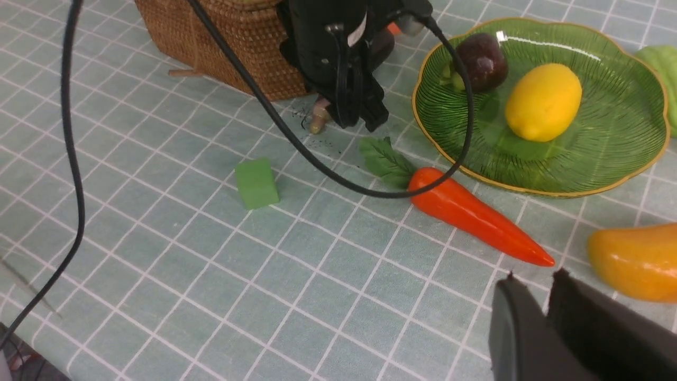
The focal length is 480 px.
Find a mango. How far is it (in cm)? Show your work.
Position in the image: (635, 262)
Endpoints: (631, 227), (631, 297)
Span in pixels = 297 - 227 = 70 px
Real span ≈ 5.7 cm
Distance = focal length · real span / span in pixels = 480 · 5.7 / 70 = 39.1 cm
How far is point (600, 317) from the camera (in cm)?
9.1
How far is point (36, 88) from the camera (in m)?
0.62
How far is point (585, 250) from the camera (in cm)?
43.8
